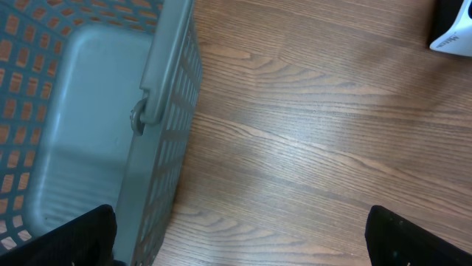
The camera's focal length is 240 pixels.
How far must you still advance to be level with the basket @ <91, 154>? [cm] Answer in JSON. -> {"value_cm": 28.3}
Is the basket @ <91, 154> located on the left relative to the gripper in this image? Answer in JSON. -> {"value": true}
